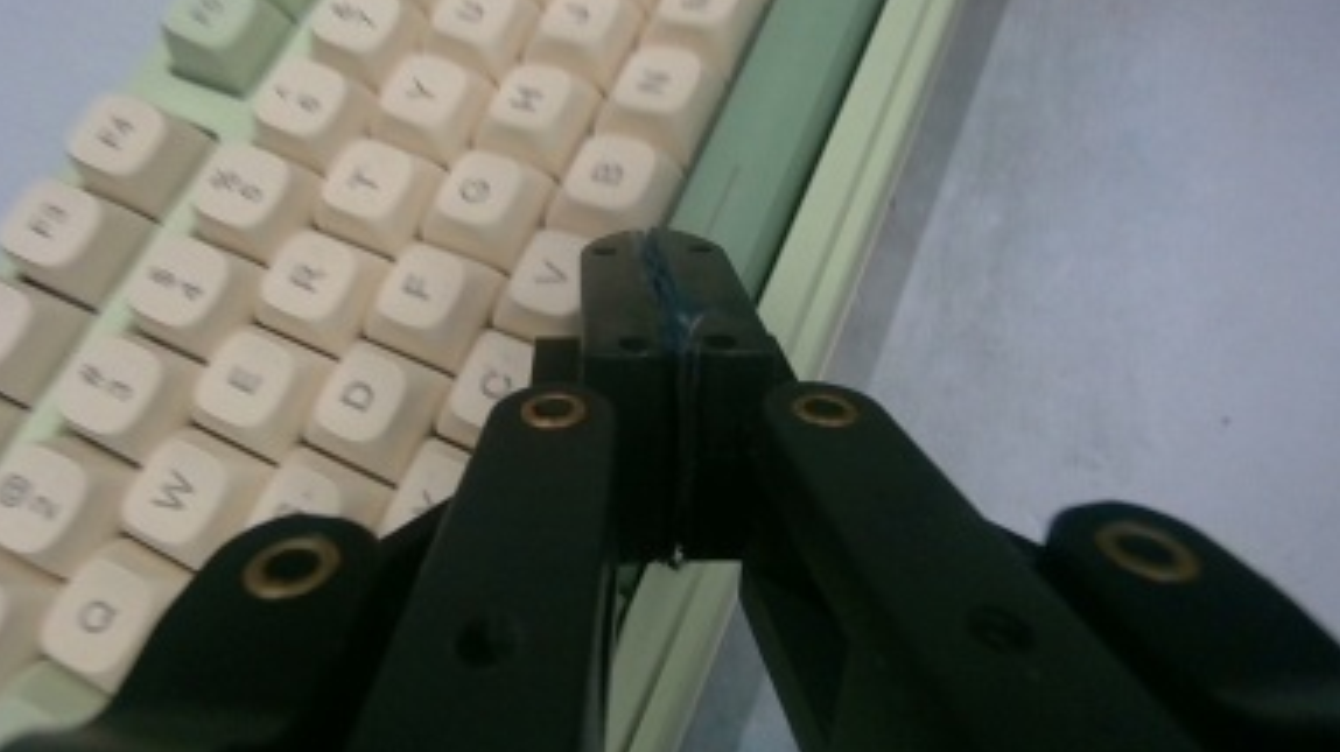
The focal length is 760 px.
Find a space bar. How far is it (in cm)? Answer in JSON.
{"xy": [760, 148], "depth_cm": 11.8}
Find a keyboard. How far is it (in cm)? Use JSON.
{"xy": [421, 103], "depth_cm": 13.0}
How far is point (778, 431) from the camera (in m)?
0.074
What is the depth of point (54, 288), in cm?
12.7
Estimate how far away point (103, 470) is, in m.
0.113
